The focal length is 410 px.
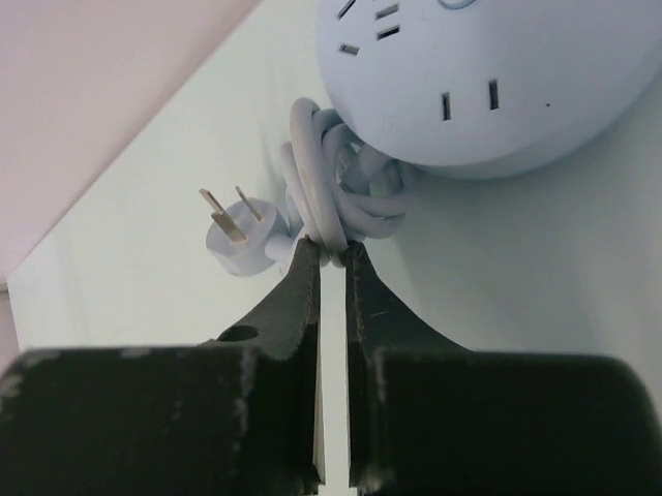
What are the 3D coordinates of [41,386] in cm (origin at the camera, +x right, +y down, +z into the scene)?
(-2.8, 1.3, 3.8)

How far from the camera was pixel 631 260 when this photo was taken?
12.1cm

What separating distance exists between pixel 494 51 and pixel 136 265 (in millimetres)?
325

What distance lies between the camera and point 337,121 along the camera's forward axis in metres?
0.16

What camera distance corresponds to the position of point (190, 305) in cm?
29.3

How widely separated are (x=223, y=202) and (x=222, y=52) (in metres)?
0.10

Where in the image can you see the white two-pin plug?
(235,228)

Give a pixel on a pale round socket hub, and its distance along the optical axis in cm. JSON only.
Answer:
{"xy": [486, 72], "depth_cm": 13.0}

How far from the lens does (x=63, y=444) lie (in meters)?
0.04

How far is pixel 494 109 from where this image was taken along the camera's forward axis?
13.1 centimetres

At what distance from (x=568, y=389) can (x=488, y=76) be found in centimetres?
11.9

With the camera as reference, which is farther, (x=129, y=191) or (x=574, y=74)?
(x=129, y=191)

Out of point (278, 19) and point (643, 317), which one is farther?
point (278, 19)

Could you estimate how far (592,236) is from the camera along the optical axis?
0.13 metres

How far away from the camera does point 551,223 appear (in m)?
0.14

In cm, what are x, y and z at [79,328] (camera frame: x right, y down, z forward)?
(-29.4, 8.9, 45.8)

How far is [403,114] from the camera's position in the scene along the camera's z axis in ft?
0.47

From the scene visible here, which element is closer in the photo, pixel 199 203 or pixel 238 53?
pixel 238 53

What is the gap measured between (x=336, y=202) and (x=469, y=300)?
0.06 metres
